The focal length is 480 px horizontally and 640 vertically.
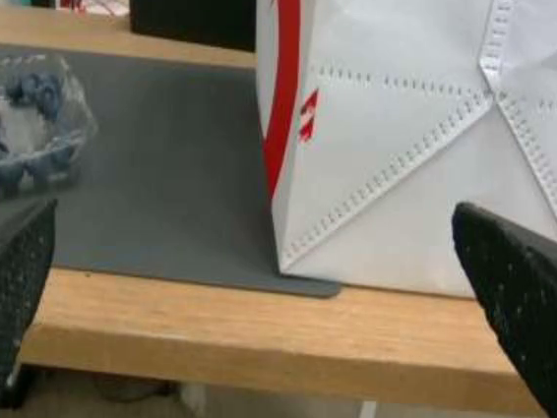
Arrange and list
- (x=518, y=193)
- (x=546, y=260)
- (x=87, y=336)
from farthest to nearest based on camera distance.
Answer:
(x=518, y=193), (x=87, y=336), (x=546, y=260)

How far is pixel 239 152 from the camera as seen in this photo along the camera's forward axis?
1.381 ft

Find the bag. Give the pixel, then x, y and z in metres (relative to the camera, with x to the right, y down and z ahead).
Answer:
(465,53), at (0.092, -0.058, 0.250)

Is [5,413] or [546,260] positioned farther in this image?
[5,413]

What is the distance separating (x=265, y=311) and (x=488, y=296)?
163 mm

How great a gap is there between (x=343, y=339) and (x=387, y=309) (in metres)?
0.04

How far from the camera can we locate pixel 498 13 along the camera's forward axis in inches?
9.64

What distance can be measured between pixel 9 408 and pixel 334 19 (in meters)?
1.17

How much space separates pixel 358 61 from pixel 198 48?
1.575 feet

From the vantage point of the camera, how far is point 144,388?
3.955 ft

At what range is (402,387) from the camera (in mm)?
254

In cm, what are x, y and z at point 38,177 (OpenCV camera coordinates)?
(-17.5, -1.7, 32.7)

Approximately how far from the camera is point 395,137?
26.1 centimetres

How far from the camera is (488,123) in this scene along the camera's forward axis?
0.26 m

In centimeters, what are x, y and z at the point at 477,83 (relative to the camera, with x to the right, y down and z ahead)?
(9.9, -4.8, 25.5)

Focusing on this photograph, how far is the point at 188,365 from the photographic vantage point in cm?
24.3

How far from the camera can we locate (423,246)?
0.28 meters

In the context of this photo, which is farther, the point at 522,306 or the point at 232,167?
the point at 232,167

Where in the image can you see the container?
[25,128]
